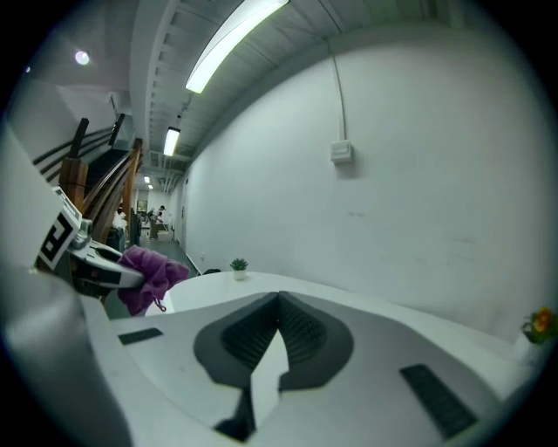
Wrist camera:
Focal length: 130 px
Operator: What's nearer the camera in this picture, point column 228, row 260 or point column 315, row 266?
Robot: point column 315, row 266
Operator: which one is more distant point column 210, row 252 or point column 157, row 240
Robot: point column 157, row 240
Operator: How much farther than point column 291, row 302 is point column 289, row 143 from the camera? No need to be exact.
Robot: 63 centimeters
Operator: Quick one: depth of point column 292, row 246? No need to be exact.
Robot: 68 centimeters
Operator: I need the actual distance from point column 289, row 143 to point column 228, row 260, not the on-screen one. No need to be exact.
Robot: 106 centimeters
